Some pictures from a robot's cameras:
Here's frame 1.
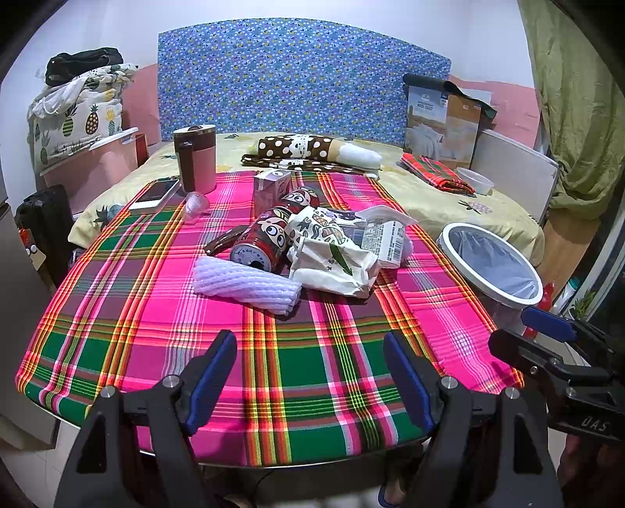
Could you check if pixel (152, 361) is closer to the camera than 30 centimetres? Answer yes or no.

yes

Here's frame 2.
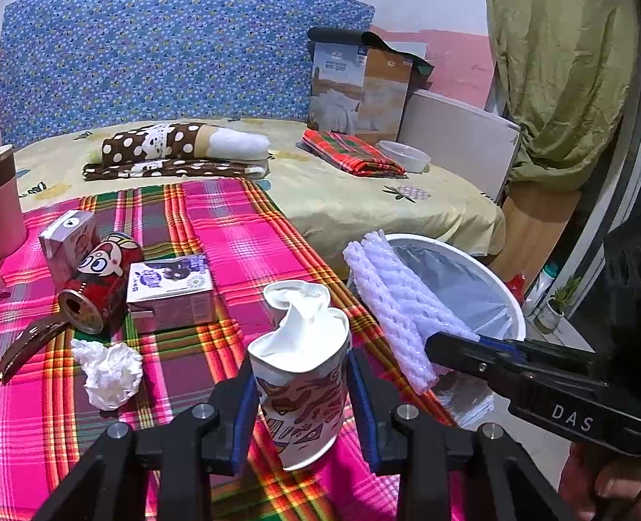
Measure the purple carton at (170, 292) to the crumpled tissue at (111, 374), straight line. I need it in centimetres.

about 8.0 centimetres

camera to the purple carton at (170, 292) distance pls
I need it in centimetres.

about 19.8 centimetres

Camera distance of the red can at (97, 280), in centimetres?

about 17.7 centimetres

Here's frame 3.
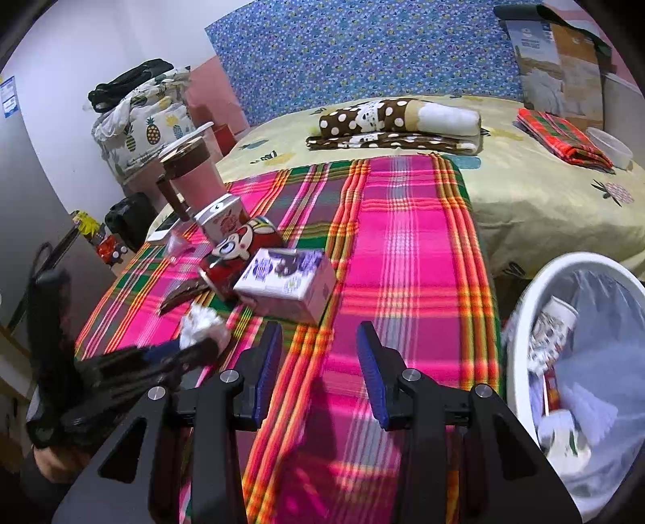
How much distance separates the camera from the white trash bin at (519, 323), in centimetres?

about 13.2 centimetres

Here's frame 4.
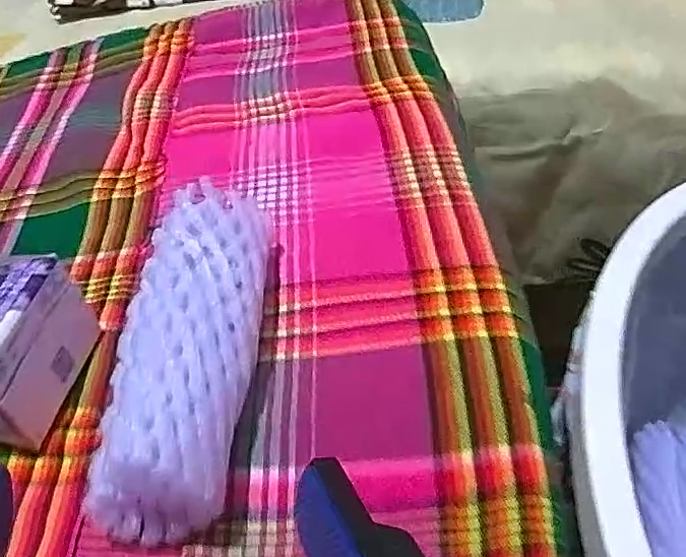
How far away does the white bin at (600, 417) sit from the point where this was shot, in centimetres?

about 15.6 centimetres

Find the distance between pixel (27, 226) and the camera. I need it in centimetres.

about 25.4 centimetres

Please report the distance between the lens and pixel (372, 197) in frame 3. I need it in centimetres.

about 30.0 centimetres

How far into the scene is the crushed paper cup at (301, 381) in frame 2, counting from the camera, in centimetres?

about 9.4 centimetres

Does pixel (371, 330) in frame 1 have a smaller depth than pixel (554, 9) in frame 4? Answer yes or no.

yes

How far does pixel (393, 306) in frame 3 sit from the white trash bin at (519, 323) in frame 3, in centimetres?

about 10.3 centimetres

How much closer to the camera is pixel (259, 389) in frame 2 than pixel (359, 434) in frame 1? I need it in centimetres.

4.1 centimetres

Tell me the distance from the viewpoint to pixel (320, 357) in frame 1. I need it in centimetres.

about 19.5 centimetres

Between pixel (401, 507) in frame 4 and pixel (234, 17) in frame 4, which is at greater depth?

pixel (234, 17) in frame 4

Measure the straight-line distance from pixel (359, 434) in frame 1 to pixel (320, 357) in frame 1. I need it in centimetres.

about 7.4 centimetres

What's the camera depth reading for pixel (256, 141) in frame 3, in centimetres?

about 103.9 centimetres

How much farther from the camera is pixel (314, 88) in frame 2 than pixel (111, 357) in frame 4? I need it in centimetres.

111.5 centimetres

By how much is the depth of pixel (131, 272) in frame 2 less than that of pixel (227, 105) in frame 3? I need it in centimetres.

105.9 centimetres

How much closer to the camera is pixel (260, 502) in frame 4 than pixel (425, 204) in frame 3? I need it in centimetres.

10.6 centimetres

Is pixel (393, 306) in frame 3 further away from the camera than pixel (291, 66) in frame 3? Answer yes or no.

no

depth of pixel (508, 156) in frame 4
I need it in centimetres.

about 47.0 centimetres

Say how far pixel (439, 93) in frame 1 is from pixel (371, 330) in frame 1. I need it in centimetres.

about 137.3 centimetres

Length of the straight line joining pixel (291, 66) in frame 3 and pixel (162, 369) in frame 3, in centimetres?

about 146.2 centimetres

